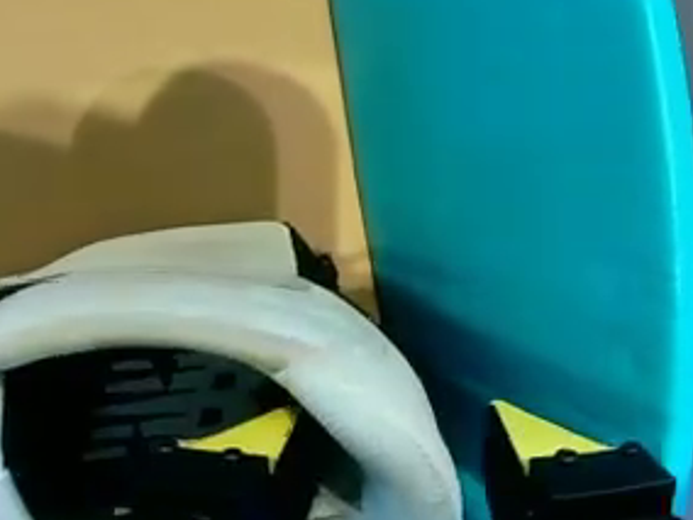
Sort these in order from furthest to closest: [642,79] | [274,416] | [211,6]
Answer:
[211,6] > [274,416] > [642,79]

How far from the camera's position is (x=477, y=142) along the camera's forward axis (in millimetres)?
117

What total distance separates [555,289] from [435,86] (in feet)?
0.20

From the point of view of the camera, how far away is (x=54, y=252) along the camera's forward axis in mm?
159

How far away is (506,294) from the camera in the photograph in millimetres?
120

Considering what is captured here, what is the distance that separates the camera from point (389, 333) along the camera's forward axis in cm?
19.4

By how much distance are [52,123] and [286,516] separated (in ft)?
0.47

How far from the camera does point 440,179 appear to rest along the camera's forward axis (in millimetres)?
136

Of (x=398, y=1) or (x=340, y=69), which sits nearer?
(x=398, y=1)

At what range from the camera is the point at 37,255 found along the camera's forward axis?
0.16 m

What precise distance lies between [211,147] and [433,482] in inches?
5.32

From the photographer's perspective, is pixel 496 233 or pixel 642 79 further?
pixel 496 233

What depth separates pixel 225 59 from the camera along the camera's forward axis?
0.557 feet

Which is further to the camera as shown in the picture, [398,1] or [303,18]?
[303,18]

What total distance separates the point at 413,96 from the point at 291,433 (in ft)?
0.31

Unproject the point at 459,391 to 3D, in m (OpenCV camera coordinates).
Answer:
(0.035, 0.042, 0.155)

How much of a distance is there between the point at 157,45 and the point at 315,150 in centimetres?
7.0

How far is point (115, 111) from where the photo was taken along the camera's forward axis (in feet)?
0.52

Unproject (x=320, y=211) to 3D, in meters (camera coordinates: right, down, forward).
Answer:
(-0.009, -0.018, 0.188)

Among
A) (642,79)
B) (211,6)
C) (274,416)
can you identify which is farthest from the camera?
(211,6)

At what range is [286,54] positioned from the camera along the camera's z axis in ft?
0.58

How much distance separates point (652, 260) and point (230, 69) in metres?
0.15

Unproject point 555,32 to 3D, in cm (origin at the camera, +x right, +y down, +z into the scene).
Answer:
(3.8, -4.2, 8.4)
